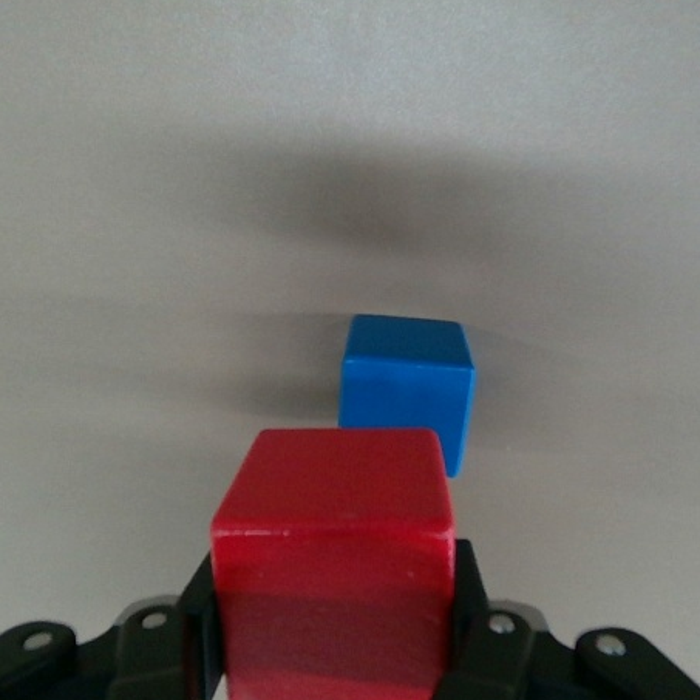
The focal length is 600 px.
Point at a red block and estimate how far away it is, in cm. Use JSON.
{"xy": [333, 530], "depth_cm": 12.5}
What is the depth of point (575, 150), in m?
0.237
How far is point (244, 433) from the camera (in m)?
0.287
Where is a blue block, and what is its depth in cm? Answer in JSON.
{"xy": [408, 373], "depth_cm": 22.5}
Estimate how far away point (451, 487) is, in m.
0.296
